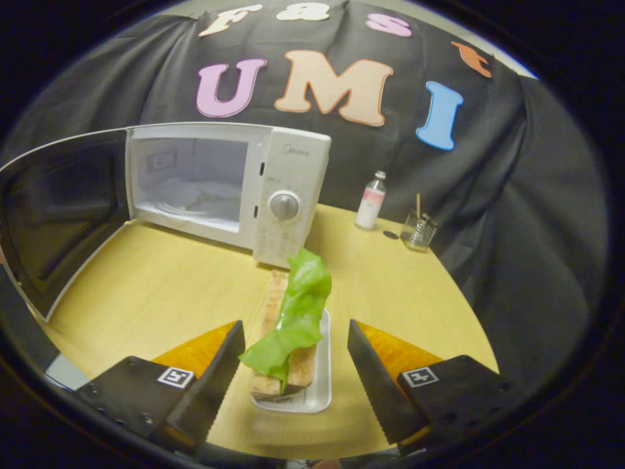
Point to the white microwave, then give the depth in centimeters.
<287, 189>, 29 cm
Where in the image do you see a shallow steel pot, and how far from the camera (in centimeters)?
not in the image
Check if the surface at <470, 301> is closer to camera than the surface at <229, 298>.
no
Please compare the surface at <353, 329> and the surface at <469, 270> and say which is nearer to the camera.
surface at <353, 329>
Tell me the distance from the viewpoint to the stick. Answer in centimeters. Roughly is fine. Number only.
60
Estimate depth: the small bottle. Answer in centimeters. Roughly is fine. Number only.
58
